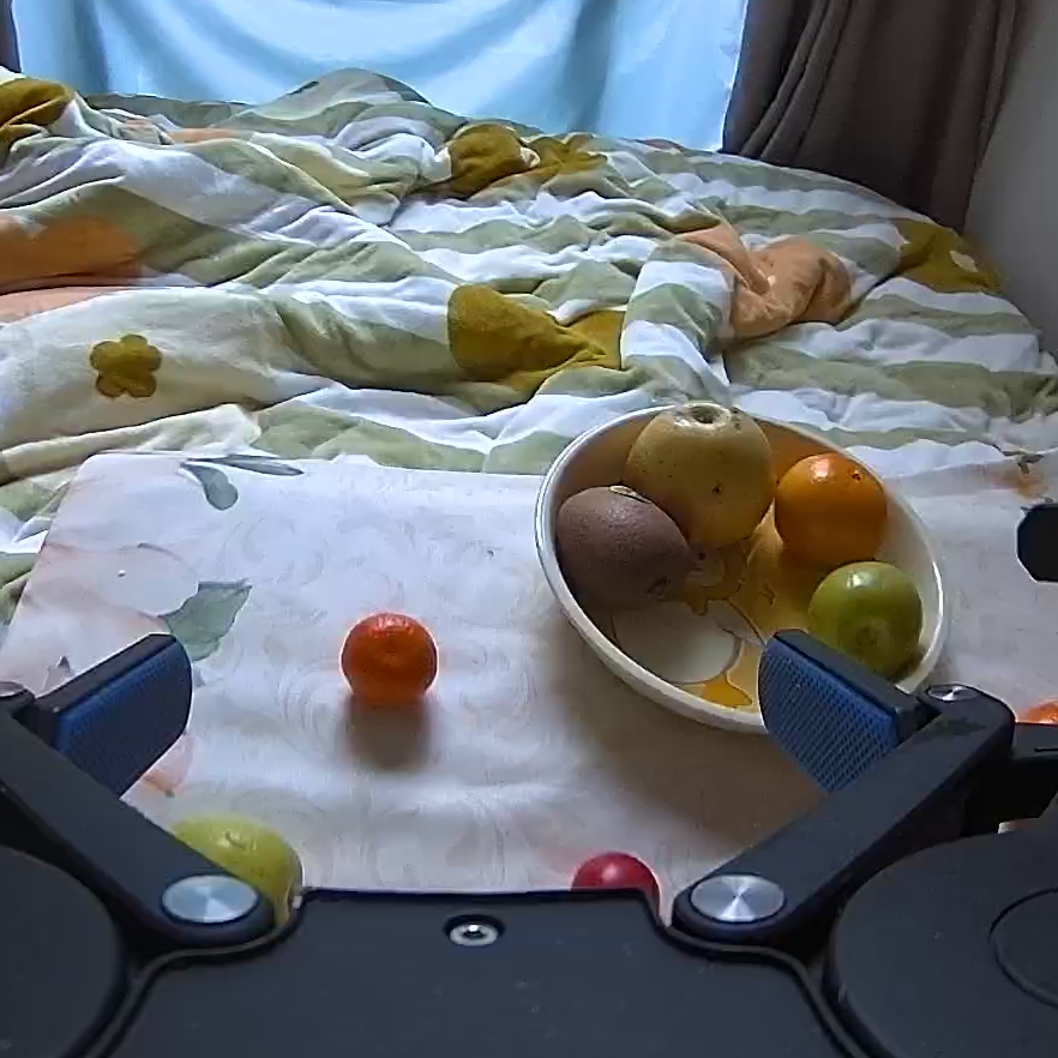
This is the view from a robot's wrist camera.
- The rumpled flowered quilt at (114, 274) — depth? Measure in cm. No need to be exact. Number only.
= 87
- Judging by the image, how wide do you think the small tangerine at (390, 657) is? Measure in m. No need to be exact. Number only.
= 0.04
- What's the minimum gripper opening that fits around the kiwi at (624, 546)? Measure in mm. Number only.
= 53
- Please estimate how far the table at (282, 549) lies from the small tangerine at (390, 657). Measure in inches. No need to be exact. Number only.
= 4
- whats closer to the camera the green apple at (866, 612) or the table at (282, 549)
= green apple
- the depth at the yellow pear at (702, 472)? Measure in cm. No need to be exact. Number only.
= 39
